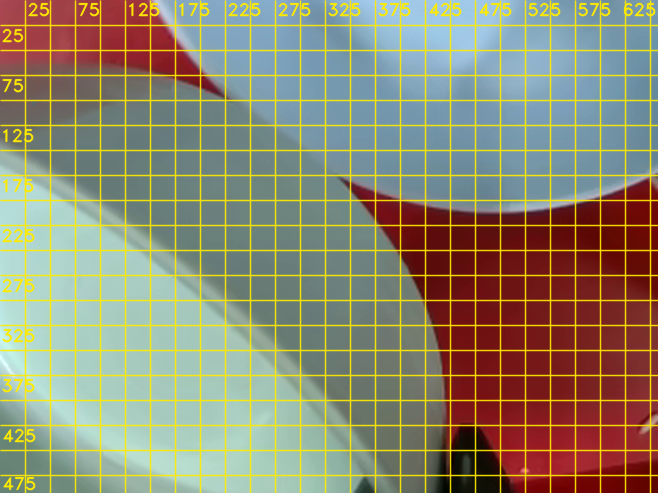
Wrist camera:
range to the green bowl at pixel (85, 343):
147 millimeters.
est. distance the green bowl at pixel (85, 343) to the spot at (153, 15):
68 millimeters.
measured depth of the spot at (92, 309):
145 millimeters.
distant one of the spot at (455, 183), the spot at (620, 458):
The spot at (620, 458).
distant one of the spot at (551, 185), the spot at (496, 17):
The spot at (496, 17).
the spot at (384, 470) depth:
68 millimeters.
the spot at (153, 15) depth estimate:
145 millimeters.
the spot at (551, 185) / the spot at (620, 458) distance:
113 millimeters.
